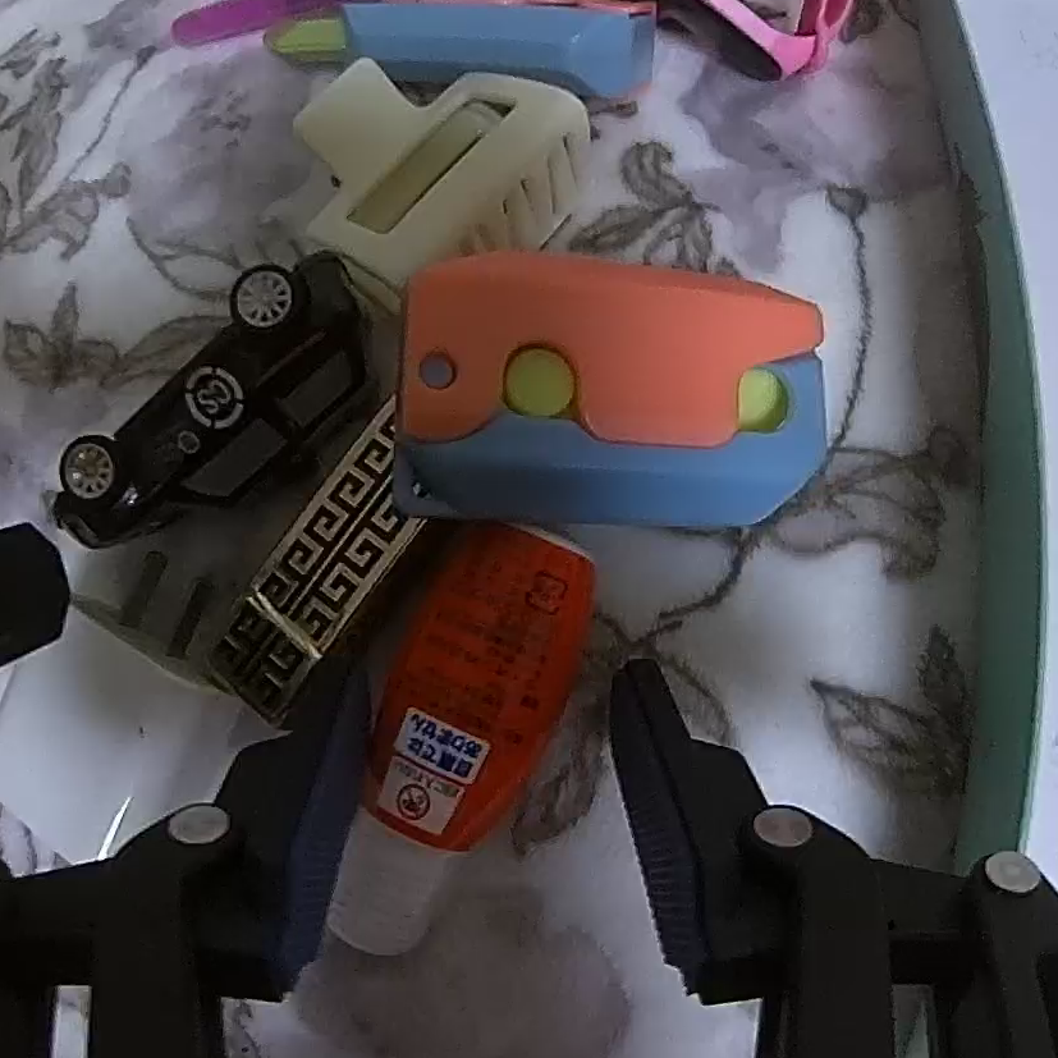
Input: how wide the orange-and-blue toy at (563, 385) is?
Output: Maybe 40 millimeters.
Input: How far off is the orange-and-blue toy at (563, 385) from whoever took this picture?
Output: 115 millimeters or so.
Input: What is the direct line distance between the orange-and-blue toy at (563, 385) and the black toy car at (236, 420)?
Output: It comes to 57 millimeters.
